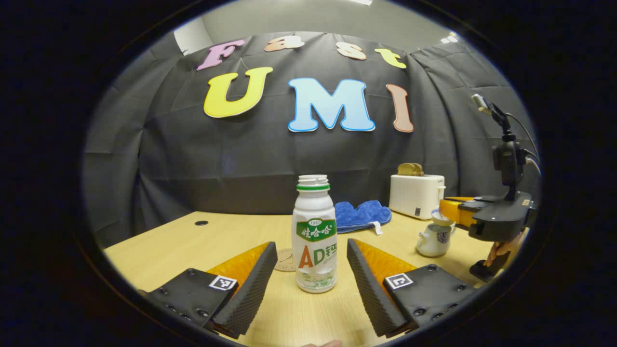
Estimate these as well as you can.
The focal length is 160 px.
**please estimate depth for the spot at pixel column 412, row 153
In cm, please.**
It's 60.5cm away.

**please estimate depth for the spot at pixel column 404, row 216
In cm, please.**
It's 47.0cm away.

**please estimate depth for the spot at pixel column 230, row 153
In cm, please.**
It's 55.2cm away.

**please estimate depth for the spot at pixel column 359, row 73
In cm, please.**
It's 57.2cm away.

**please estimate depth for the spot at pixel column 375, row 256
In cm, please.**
It's 10.4cm away.

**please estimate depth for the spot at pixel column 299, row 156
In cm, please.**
It's 57.3cm away.

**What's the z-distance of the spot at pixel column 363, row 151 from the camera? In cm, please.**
I'd estimate 58.5cm.

